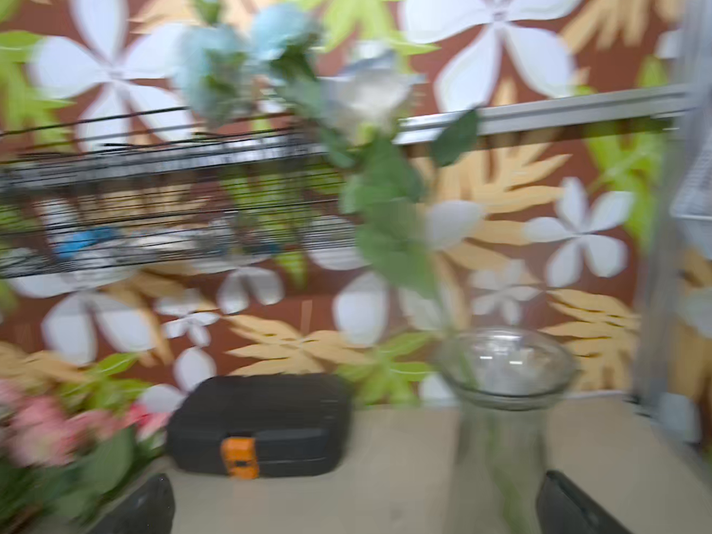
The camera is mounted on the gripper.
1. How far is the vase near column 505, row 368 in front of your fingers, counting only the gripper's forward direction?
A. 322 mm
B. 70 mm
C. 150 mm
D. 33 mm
C
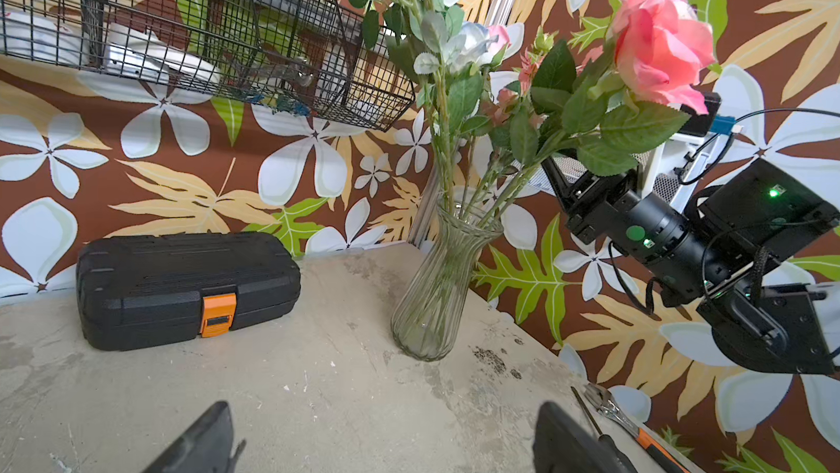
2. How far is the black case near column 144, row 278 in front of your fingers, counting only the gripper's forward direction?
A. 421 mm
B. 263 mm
B
